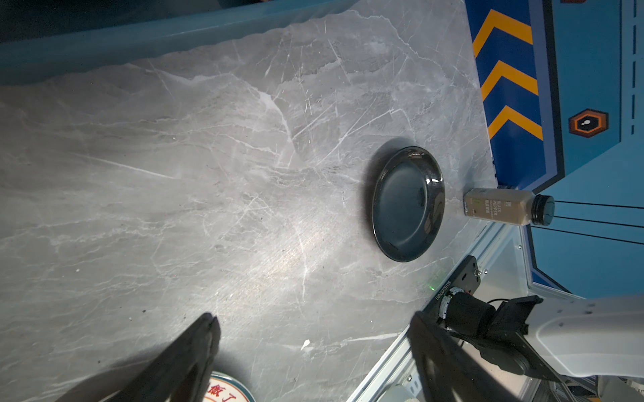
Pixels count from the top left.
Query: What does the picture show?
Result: A grey marbled surface holds a dark round plate and a small dark-capped bottle, with black gripper fingers at the bottom, part of a round lid with red writing between them, and a robot arm at the right.
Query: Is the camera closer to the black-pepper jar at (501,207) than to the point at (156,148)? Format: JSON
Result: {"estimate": false}
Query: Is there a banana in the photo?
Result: No, there is no banana in view.
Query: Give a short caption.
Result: Marbled grey tabletop seen from a gripper camera
